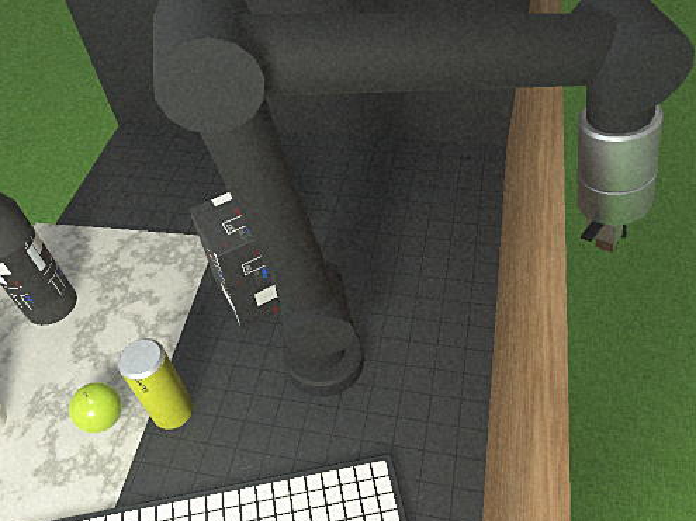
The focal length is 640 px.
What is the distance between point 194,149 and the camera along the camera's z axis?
44.57 inches

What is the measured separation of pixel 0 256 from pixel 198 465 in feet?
1.19

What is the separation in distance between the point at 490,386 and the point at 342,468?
0.21 metres

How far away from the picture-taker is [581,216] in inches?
72.71

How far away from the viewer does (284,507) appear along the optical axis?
2.288ft

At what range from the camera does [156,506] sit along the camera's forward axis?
710 millimetres

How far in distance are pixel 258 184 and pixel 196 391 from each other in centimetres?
38.4

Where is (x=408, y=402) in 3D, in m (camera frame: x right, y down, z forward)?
(0.075, 0.177, 0.789)

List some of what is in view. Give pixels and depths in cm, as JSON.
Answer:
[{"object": "box", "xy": [235, 260], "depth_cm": 77.6}, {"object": "can", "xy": [155, 382], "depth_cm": 70.0}]

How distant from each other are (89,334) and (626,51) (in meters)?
0.74

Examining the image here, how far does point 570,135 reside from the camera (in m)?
2.07

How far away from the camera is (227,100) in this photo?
0.46m

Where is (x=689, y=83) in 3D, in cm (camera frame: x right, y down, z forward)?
(115.5, -59.9, 220.0)

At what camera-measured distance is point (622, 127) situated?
1.953ft

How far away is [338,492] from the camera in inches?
27.75
